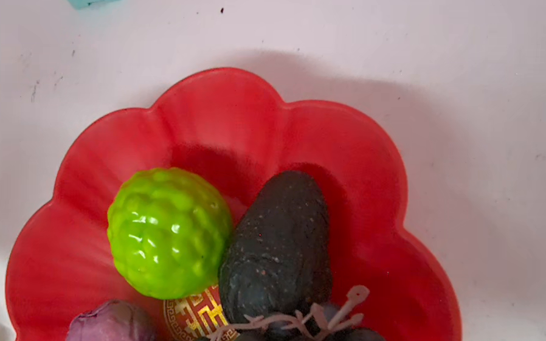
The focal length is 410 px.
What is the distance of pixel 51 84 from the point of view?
1.200 ft

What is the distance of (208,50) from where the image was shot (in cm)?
34.2

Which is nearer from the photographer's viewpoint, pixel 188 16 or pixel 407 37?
pixel 407 37

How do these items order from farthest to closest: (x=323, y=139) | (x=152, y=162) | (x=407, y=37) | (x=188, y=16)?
(x=188, y=16)
(x=407, y=37)
(x=152, y=162)
(x=323, y=139)

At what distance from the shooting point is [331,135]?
0.245 metres

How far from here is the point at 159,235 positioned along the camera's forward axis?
0.717ft

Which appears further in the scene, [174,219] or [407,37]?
[407,37]

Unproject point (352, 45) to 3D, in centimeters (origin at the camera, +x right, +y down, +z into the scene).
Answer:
(5.0, -7.8, 31.7)

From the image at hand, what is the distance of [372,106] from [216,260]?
14.1 cm

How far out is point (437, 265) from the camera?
0.661 ft

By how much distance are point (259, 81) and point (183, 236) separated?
0.099 m

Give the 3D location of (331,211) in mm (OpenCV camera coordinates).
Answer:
(31, 24, 249)

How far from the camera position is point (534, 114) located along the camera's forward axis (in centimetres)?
27.5

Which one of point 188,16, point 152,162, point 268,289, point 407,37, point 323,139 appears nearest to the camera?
point 268,289

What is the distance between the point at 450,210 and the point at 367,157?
0.063m

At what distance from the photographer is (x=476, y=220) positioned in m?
0.256

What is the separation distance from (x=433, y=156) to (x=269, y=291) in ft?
0.435

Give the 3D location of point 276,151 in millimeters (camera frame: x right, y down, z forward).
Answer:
(0, -10, 265)

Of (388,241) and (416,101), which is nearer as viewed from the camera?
(388,241)

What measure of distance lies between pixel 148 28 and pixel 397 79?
0.209m

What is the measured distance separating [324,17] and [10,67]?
0.306 metres

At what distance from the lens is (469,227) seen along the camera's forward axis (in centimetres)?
25.5

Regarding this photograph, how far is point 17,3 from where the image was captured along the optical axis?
422 mm
